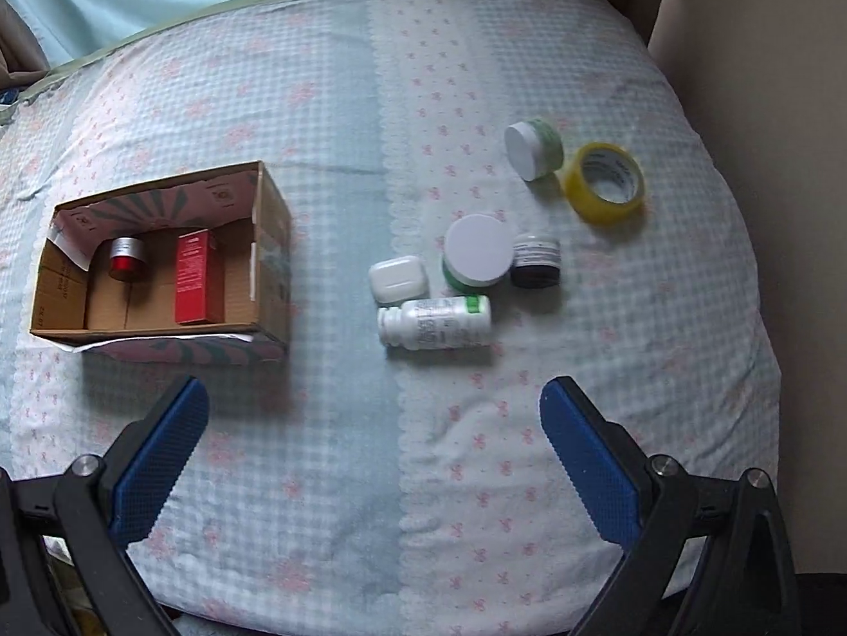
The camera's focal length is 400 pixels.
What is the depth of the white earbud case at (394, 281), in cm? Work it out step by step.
True span ≈ 5.5 cm
Endpoints: (370, 287), (426, 274)
Span in pixels = sqrt((426 - 370)^2 + (287 - 274)^2) = 57 px
Distance from the camera = focal length * true span / span in pixels = 400 * 5.5 / 57 = 38.6 cm
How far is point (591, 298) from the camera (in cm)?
35.7
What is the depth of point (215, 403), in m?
0.368
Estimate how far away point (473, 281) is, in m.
0.337
